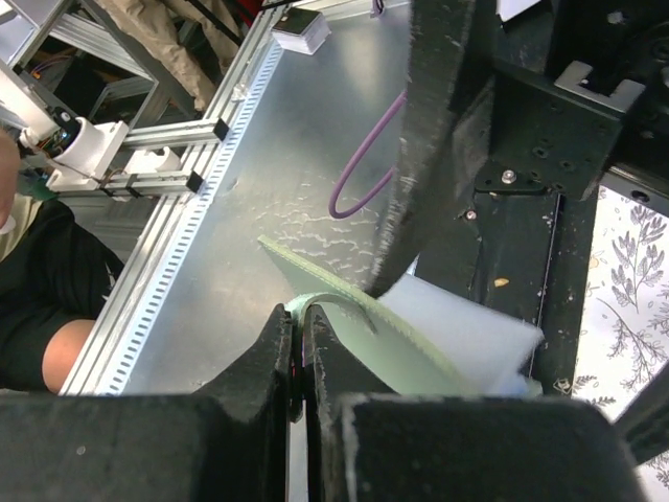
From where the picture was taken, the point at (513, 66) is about six inches away.
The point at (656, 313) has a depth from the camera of fifteen inches.
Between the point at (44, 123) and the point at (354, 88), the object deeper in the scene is the point at (44, 123).
